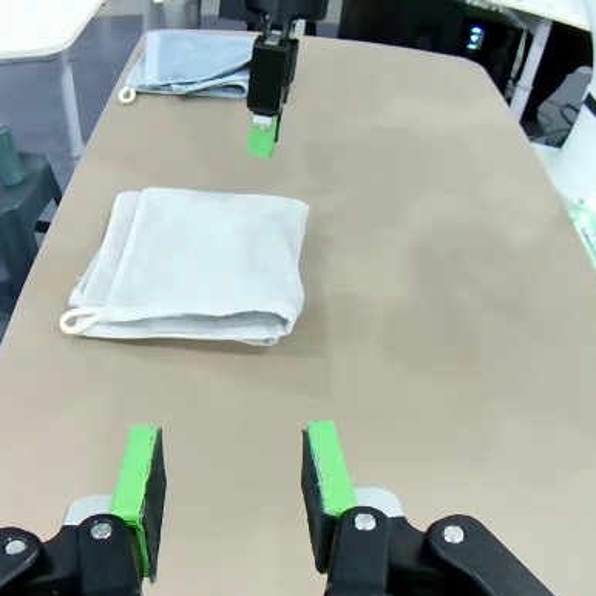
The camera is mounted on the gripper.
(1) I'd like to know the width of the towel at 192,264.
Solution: About 19.4 cm
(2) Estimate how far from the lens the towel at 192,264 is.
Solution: About 52.0 cm
